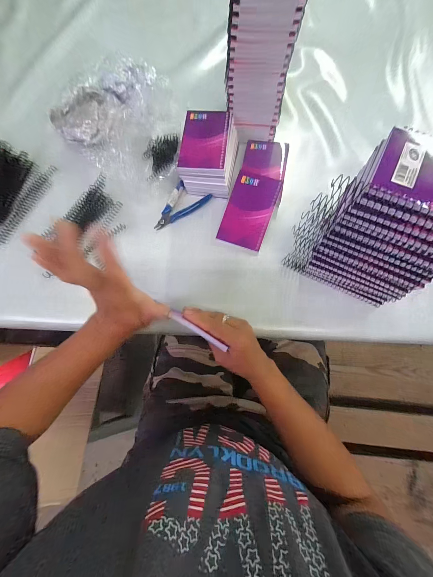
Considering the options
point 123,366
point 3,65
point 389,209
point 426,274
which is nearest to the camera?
point 389,209

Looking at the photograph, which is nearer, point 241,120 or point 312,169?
point 241,120

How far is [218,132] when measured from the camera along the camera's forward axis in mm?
389

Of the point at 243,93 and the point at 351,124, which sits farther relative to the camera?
the point at 351,124

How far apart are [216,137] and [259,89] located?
10.1 cm

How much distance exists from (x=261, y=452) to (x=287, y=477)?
0.040 meters

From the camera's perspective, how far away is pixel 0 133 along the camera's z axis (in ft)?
1.623

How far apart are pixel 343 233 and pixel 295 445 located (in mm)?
275

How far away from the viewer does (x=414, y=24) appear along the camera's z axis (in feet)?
1.716

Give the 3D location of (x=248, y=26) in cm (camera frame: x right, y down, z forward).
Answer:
(4.3, -35.7, 30.2)

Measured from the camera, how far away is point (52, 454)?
42.3 cm

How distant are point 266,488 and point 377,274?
0.282 meters

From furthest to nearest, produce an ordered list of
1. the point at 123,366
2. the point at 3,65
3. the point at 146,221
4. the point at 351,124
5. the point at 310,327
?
1. the point at 123,366
2. the point at 3,65
3. the point at 351,124
4. the point at 146,221
5. the point at 310,327

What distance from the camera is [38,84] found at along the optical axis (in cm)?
57.6

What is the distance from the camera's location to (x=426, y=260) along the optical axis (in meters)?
0.232

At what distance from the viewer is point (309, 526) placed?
0.216 m

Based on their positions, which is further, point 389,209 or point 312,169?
point 312,169

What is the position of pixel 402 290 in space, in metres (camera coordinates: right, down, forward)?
(0.241, 0.002, 0.288)

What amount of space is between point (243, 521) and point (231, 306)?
0.829 feet

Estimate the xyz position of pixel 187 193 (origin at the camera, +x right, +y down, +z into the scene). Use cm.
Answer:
(-5.5, -18.0, 42.1)

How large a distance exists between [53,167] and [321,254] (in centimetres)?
54.1

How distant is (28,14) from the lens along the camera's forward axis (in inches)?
23.40

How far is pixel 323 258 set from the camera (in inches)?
12.33
